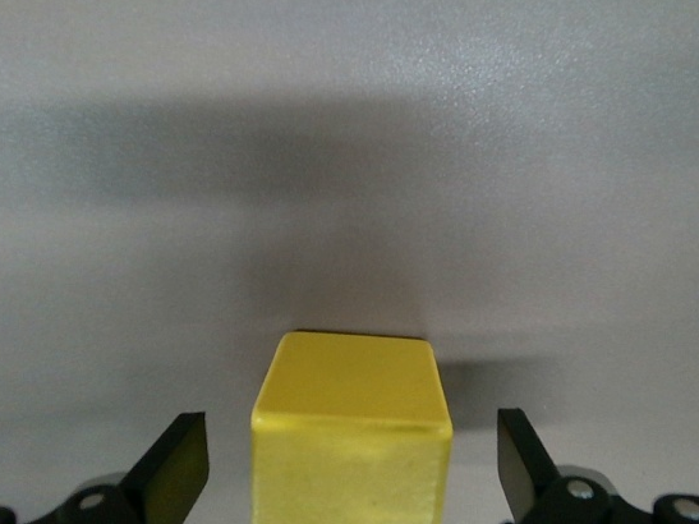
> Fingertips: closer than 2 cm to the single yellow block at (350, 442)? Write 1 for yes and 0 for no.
0
